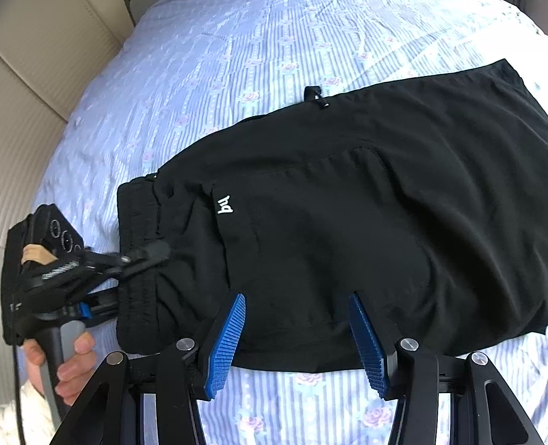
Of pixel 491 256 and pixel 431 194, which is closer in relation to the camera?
pixel 491 256

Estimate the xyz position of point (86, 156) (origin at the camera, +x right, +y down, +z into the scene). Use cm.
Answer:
(-40.4, -14.1, 41.5)

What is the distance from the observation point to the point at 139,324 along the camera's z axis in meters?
0.184

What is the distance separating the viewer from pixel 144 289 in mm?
198

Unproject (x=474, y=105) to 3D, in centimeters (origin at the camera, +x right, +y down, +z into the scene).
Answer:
(21.7, -13.2, 18.9)

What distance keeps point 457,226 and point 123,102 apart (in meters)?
0.625

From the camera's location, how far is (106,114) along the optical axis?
0.459 meters

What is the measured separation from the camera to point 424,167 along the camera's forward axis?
7.41 inches

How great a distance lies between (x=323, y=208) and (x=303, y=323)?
0.093 meters

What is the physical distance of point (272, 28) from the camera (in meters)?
0.357

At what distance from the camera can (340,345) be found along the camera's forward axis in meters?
0.166

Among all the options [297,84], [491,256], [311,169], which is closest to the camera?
[491,256]

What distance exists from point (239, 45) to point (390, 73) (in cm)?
27.1

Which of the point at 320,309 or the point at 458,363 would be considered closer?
the point at 458,363

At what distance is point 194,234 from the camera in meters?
0.214

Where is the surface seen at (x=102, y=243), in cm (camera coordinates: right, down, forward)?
(-24.2, 2.8, 29.2)

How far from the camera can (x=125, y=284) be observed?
0.201 m

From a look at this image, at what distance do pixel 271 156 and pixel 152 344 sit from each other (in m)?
0.201

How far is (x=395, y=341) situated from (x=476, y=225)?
0.512ft

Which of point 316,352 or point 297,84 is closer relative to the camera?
point 316,352

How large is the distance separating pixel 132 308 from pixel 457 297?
0.886 ft

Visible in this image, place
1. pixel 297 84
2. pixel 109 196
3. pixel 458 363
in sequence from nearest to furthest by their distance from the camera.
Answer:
1. pixel 458 363
2. pixel 297 84
3. pixel 109 196

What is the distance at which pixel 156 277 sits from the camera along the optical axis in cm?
20.0
